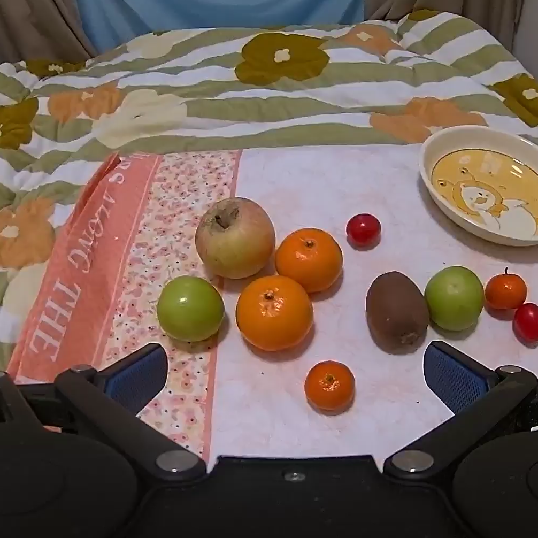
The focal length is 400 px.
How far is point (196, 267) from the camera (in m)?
0.393
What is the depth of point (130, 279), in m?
0.384
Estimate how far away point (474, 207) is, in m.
0.417
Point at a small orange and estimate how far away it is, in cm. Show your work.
Position in the image: (309, 257)
Edge pixels: (283, 240), (338, 276)
Size in pixels = sqrt((338 - 283)^2 + (276 - 240)^2) = 66 px
Real size ≈ 5.8 cm
Distance from the camera = focal length * real size / size in pixels = 400 * 5.8 / 66 = 35.2 cm
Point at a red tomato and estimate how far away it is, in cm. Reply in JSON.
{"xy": [529, 322], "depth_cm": 30.4}
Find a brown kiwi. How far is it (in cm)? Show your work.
Position in the image: (396, 305)
Edge pixels: (383, 273), (408, 348)
Size in pixels = sqrt((408 - 383)^2 + (348 - 273)^2) = 79 px
Real size ≈ 6.7 cm
Distance from the camera = focal length * real size / size in pixels = 400 * 6.7 / 79 = 33.9 cm
